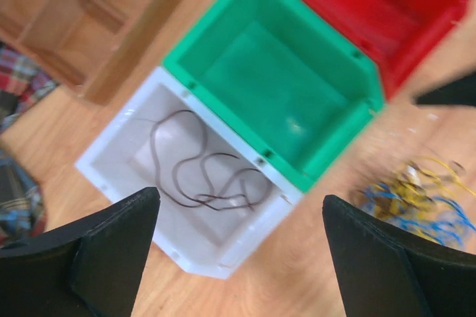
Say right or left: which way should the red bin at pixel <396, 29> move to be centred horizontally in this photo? Left.
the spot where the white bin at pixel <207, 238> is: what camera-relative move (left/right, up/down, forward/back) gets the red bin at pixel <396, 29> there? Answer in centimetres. Left: 20.8 centimetres, down: 23.2 centimetres and forward: 1.7 centimetres.
